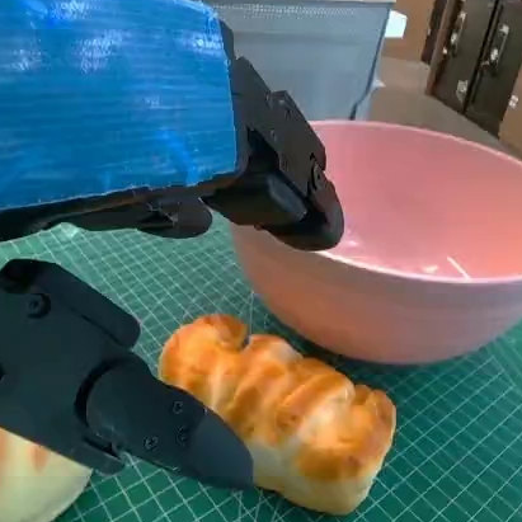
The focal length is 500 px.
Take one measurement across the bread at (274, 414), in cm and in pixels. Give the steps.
True size: about 11.0 cm
Endpoints: (161, 355), (378, 469)
Size in the image = sqrt((378 - 161)^2 + (469 - 355)^2) = 245 px
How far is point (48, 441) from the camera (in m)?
0.083
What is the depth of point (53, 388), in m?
0.084
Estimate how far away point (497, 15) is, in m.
2.654
